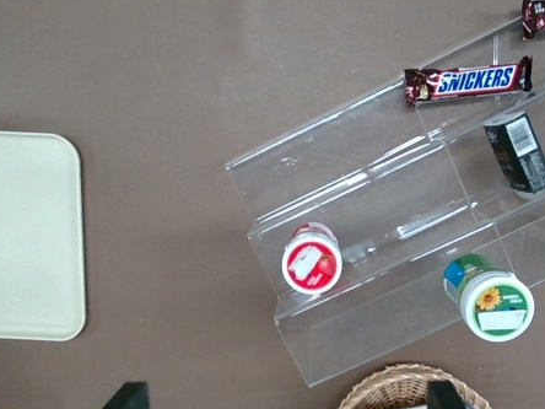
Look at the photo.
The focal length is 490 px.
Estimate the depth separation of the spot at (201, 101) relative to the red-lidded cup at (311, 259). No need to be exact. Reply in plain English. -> Close to 7 inches.
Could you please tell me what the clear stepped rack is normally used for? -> Displaying small items
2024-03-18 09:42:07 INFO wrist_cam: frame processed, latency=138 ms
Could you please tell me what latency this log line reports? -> The log line reports a latency of 138 ms.
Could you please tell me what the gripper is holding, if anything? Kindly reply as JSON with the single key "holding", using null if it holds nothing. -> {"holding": null}
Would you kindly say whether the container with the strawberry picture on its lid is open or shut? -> Shut
